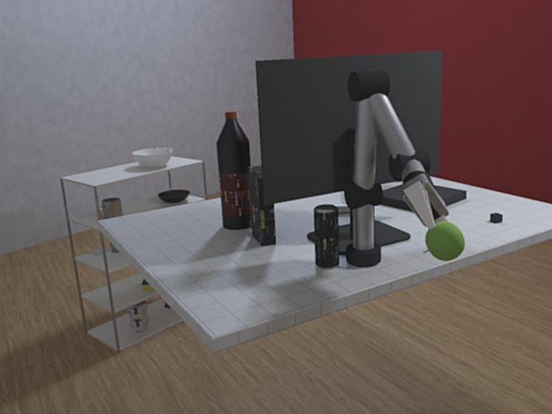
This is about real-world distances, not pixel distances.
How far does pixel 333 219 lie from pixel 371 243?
108 millimetres

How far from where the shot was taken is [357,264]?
1.172m

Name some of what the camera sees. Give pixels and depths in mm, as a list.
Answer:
- bottle [234, 174]: 1422 mm
- monitor [325, 126]: 1234 mm
- can [326, 236]: 1149 mm
- box [260, 211]: 1306 mm

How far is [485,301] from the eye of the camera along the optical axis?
8.785 ft

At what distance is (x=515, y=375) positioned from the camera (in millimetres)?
2076

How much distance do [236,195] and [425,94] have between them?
54.9 cm

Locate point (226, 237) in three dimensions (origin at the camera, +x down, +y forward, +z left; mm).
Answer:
(80, 1407, 129)

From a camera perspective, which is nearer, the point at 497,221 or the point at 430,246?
the point at 430,246

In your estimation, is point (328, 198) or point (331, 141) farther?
point (328, 198)

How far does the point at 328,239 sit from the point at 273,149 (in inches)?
9.05

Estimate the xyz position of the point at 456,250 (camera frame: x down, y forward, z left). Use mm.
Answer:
(69, 861, -288)

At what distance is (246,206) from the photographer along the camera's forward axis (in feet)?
4.773

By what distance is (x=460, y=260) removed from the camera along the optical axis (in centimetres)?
119.8

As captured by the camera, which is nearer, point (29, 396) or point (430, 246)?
point (430, 246)

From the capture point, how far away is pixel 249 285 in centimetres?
111.3

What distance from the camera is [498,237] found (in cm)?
130.7

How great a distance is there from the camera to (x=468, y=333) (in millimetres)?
2399

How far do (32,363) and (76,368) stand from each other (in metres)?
0.218
